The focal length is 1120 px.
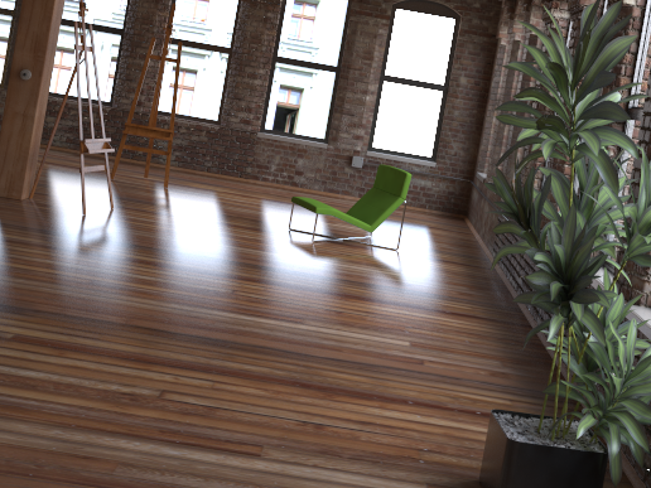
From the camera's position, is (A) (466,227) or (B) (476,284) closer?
(B) (476,284)

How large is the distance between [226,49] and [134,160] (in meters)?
1.93

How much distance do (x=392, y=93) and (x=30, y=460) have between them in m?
11.3

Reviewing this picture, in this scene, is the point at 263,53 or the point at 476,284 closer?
the point at 476,284

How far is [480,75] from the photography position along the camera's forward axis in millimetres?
14895

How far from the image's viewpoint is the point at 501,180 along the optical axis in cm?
451

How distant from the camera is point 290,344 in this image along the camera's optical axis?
266 inches

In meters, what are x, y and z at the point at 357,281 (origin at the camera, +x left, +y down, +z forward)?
(-0.26, 0.30, 9.15)

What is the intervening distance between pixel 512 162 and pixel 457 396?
229 inches

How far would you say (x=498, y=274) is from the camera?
35.1 feet

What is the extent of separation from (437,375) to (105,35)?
10030mm

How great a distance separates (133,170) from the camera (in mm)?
14324

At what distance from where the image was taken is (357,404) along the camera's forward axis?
5759mm

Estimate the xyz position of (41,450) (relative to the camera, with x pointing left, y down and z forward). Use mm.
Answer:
(1077, 778, 4512)

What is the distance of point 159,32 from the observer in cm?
1505

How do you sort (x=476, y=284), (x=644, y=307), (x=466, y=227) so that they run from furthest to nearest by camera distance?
(x=466, y=227) > (x=476, y=284) > (x=644, y=307)

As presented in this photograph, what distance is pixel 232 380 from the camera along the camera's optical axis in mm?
5841

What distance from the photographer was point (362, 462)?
4919 millimetres

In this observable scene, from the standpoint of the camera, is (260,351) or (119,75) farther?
(119,75)

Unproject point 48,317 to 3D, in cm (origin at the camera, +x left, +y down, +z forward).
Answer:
(154, 40, 652)

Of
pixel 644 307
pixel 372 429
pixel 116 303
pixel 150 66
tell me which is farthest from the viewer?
pixel 150 66

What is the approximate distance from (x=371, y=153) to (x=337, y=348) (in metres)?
8.50

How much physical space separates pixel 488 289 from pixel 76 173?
219 inches
